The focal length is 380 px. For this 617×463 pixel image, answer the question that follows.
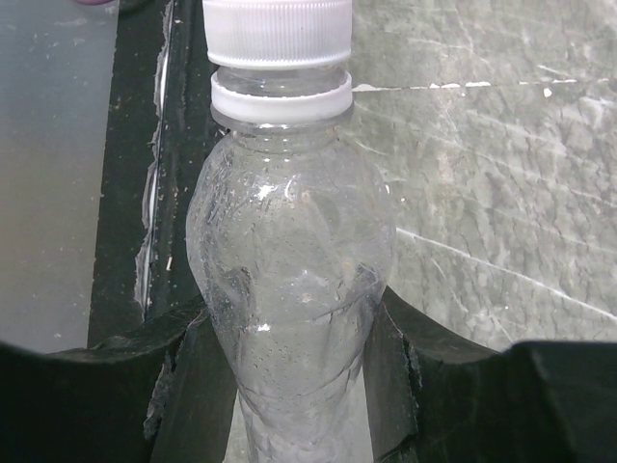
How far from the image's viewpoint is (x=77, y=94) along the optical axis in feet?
1.175

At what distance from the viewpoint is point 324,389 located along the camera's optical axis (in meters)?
0.101

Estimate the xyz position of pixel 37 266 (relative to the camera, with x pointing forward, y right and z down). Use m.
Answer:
(0.342, -0.254, 0.034)

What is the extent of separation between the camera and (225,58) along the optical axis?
72 mm

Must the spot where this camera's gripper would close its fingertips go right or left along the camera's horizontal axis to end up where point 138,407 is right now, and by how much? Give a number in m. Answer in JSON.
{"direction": "left", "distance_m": 0.022}

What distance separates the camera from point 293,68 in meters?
0.069

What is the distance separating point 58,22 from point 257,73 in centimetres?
42.7

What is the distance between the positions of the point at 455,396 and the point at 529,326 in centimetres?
26.3

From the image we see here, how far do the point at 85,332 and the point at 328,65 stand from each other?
345 mm

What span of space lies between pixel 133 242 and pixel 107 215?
3.7cm

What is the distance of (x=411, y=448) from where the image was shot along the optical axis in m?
0.071

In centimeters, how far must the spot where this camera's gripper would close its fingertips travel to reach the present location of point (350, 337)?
5.6

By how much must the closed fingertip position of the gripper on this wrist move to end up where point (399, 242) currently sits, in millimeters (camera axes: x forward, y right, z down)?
(143, 70, -9)

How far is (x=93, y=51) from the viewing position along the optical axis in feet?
1.184

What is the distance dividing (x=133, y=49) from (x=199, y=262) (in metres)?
0.347

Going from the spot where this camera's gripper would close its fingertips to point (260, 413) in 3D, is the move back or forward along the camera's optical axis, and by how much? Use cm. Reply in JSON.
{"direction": "back", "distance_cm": 4.0}

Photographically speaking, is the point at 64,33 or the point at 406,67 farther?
the point at 64,33

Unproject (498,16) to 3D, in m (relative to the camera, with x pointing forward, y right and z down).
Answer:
(0.301, 0.147, -0.171)

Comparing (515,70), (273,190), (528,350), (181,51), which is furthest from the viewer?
(181,51)

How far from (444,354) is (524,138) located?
274mm

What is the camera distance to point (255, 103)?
7.4cm

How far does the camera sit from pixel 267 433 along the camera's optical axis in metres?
0.116

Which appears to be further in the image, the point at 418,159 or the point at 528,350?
the point at 418,159

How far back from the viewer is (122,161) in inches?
13.32

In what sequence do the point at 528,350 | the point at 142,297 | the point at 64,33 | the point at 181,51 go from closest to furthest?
1. the point at 528,350
2. the point at 142,297
3. the point at 181,51
4. the point at 64,33

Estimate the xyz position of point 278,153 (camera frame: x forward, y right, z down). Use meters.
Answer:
(0.080, -0.008, -0.016)

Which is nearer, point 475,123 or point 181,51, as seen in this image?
point 475,123
